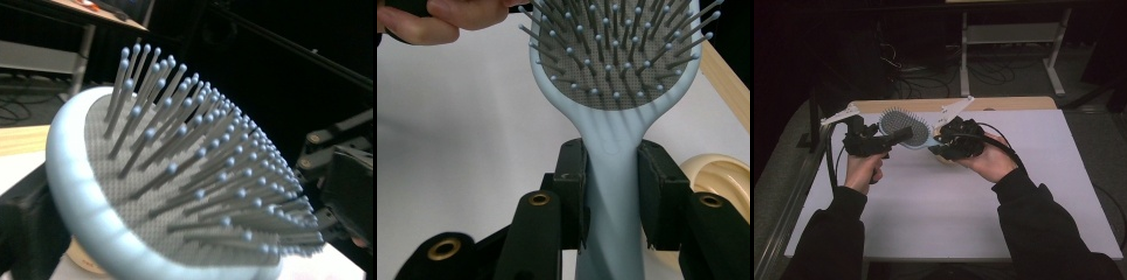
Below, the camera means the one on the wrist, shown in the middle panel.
Straight-line distance, the cream-coloured round dish @ (739, 197) to the surface at (535, 141): 23.3 cm.
The camera sees the hairbrush @ (615, 88) at a depth of 8.1 cm.
A straight line from the surface at (734, 77) to the hairbrush @ (615, 88) would be 48.9 cm long.
The distance between the lens and the white table @ (454, 162) is 29.9 cm.
The image puts the cream-coloured round dish @ (739, 197) at a depth of 24.0 cm.
Relative to the camera, the surface at (657, 42) sits at a depth of 8.0 cm.
The distance between the lens and the surface at (418, 183) is 28.4 cm.
